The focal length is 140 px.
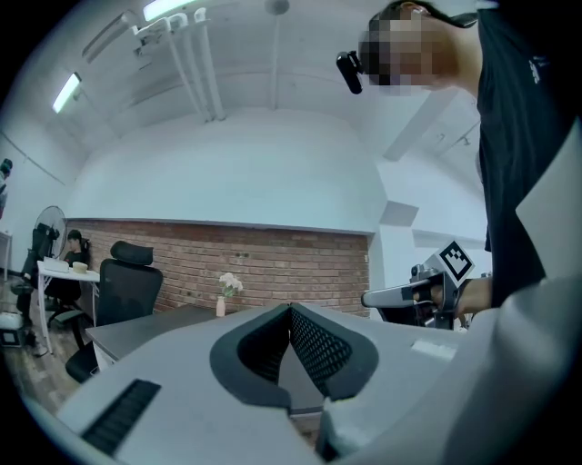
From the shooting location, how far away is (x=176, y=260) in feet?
3.280

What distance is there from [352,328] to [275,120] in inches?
78.96

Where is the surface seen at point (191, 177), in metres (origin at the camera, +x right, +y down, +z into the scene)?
(-0.933, -0.533, 1.086)

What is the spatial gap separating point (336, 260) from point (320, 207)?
0.466 meters

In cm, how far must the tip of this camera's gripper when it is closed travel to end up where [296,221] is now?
94.5

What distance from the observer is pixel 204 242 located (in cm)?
107.0

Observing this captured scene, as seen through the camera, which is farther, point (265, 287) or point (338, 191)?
point (338, 191)

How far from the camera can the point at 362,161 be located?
4.372 ft

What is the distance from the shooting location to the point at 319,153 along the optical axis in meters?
1.286

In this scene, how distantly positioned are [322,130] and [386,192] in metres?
1.123

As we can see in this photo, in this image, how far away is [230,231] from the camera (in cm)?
111.7

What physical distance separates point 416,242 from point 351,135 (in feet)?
4.843

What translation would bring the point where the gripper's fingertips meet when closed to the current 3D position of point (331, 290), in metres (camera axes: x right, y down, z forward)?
(0.326, 0.407, 0.944)

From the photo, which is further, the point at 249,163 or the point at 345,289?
the point at 249,163

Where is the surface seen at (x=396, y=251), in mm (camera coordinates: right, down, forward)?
(891, 145, 984)

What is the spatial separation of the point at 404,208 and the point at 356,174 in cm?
56.0

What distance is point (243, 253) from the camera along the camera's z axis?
1075mm

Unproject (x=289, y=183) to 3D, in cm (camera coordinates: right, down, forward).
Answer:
(-0.7, -42.7, 113.7)

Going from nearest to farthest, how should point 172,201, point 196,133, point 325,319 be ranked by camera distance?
point 325,319 < point 172,201 < point 196,133

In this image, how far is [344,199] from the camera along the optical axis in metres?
1.144

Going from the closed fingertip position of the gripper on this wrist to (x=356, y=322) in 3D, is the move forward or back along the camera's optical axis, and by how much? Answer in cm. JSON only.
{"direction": "back", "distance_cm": 4.1}

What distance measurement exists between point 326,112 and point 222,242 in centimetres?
213.4

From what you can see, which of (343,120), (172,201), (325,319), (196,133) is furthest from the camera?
(343,120)

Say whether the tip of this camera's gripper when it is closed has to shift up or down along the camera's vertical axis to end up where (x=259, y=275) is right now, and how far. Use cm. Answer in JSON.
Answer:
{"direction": "down", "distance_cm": 27.4}

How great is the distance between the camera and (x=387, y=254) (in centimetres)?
97.1

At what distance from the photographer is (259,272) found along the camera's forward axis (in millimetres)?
1045
